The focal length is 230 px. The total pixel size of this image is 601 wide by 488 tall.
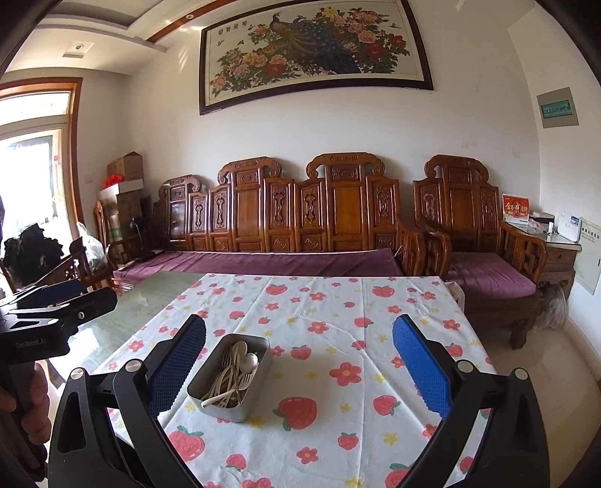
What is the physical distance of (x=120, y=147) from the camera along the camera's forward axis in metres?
1.860

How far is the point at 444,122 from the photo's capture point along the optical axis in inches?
46.18

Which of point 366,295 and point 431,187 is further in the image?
point 431,187

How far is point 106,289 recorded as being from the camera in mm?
125

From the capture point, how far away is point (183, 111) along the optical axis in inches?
62.14

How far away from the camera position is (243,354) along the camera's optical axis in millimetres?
490

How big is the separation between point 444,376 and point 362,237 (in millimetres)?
1441

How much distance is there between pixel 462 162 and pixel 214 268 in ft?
5.880

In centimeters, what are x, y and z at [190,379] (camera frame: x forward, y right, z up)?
(43.1, -24.8, -28.8)

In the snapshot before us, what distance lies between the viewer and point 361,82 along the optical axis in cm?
121.4

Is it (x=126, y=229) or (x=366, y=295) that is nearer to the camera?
(x=366, y=295)

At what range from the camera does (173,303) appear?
767mm

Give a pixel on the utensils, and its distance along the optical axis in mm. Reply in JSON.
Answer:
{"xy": [235, 375], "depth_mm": 433}

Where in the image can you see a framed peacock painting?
(316, 53)

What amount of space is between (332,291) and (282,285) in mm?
193

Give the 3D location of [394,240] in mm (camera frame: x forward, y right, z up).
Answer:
(1402, 614, 81)

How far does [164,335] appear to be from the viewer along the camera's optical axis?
58.8cm

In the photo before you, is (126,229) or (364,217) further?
(126,229)

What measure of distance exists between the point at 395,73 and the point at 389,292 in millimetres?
1463
